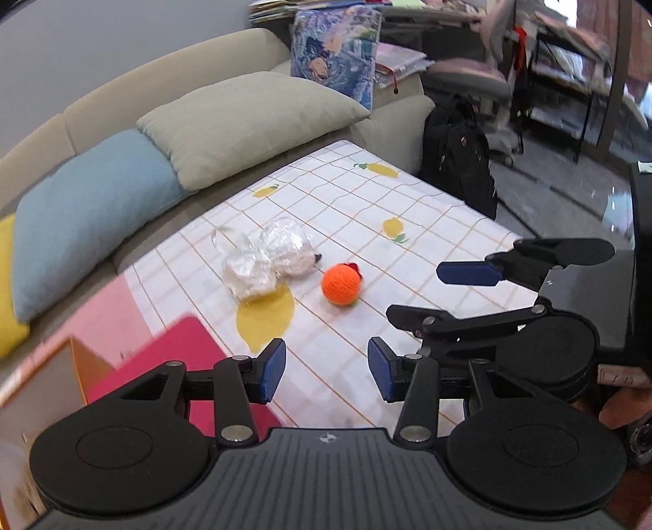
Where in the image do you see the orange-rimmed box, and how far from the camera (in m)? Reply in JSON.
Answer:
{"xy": [80, 363], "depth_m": 0.191}

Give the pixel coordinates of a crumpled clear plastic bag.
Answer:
[267,256]

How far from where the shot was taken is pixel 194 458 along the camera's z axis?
49mm

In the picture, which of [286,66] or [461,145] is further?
[286,66]

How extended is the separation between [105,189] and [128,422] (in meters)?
0.549

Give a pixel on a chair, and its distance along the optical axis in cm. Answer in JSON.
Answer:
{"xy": [469, 77], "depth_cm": 103.8}

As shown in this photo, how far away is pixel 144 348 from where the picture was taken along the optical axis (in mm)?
190

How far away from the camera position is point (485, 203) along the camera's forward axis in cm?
89.3

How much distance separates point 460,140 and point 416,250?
0.595m

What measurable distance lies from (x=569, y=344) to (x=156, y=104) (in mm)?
1251

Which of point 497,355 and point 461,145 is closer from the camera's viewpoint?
point 497,355

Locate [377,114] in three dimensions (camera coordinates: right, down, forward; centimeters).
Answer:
(13.7, -44.2, 75.8)

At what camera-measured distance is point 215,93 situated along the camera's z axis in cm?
61.7

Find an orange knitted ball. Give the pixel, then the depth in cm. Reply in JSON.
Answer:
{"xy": [341, 285], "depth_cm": 31.6}

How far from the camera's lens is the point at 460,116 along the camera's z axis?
33.96 inches

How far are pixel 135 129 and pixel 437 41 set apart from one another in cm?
183.7

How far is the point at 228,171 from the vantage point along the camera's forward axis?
0.508 metres

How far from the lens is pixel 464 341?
13.4 cm

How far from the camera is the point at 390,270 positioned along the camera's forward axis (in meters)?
0.369

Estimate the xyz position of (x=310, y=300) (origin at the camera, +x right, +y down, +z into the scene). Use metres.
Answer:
(-0.020, 0.031, 0.352)
